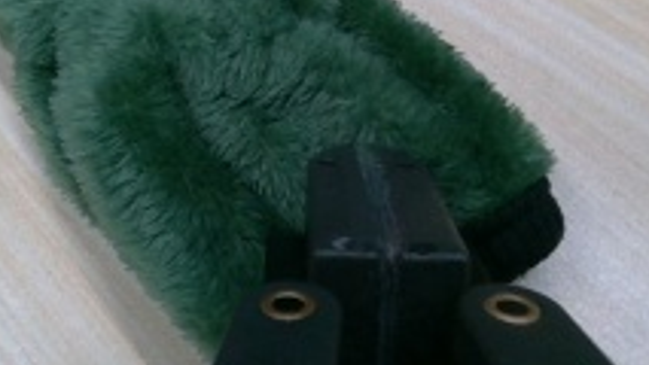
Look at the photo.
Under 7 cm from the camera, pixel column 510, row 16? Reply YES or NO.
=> NO
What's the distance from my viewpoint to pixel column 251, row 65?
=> Estimated at 9.7 cm.
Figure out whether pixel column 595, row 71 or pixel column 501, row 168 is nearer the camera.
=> Pixel column 501, row 168 is in front.
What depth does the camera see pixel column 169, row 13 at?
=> 10.1 cm or so.
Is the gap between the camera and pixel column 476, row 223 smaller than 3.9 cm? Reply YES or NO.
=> NO
